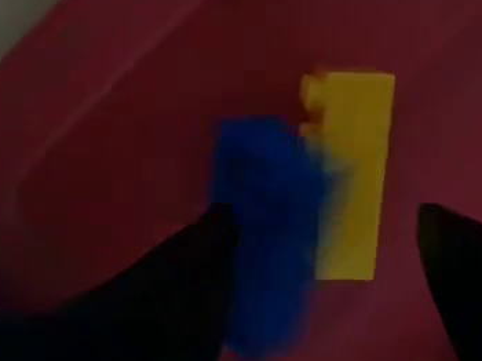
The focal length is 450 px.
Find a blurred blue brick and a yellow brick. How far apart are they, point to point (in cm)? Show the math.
Blurred blue brick: at (267, 239), depth ≈ 10.6 cm
Yellow brick: at (350, 170), depth ≈ 13.0 cm
Difference in the image plane ≈ 2.7 cm
Depth difference = 13.0 − 10.6 = 2.4 cm
Distance = √(difference in the image plane² + depth difference²) = √(2.7² + 2.4²) = 3.6 cm
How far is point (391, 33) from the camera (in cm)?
15.8
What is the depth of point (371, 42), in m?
0.16
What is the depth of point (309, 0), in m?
0.15
